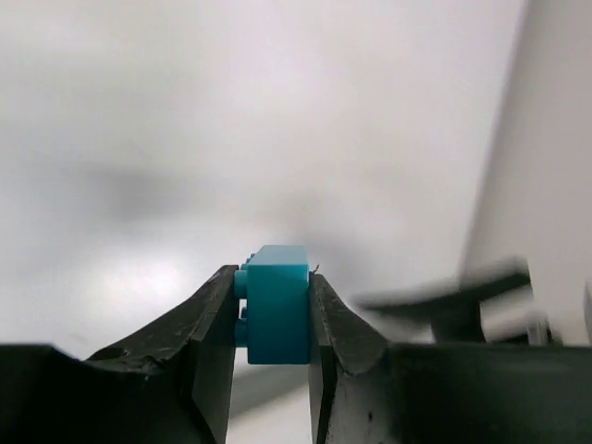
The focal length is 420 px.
Q1. closer one? the spot at pixel (176, 191) / the spot at pixel (553, 337)
A1. The spot at pixel (553, 337)

Q2. I'd like the distance from the camera to the spot at pixel (535, 99). In centimeters, please.
A2. ~75.7 centimeters

Q3. Let me know the depth of the spot at pixel (159, 190). In centimeters, please.
A3. ~34.6 centimeters

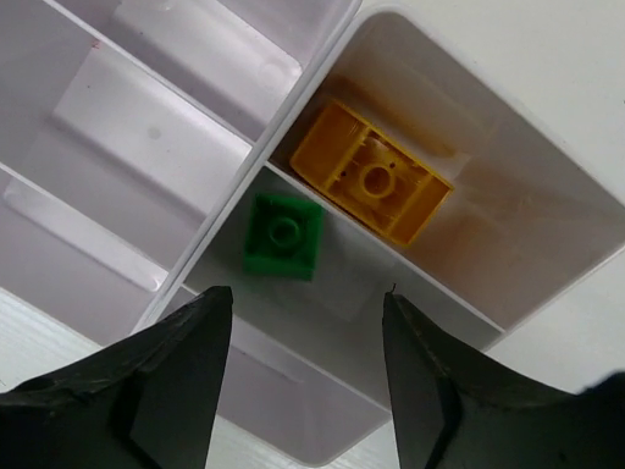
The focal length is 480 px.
Q4. closer one? the spot at pixel (462, 211) / the spot at pixel (350, 439)
A4. The spot at pixel (350, 439)

Q5. I'd like the distance from the camera to the spot at pixel (557, 375). In centimeters, please.
A5. ~28.6 centimeters

Q6. Let me know the depth of the spot at pixel (553, 255). In centimeters, please.
A6. ~14.8 centimeters

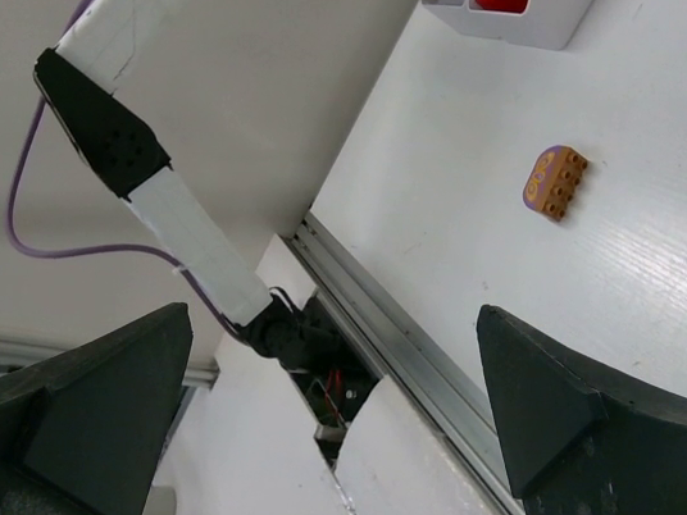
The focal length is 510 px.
Q7. closer one? the spot at pixel (44, 400) / the spot at pixel (1, 174)
A7. The spot at pixel (44, 400)

Q8. I'd like the distance from the camera to the spot at pixel (289, 224). In centimeters, please.
A8. ~90.0 centimeters

Q9. Let me know the depth of the spot at pixel (681, 350). In centimeters, please.
A9. ~35.9 centimeters

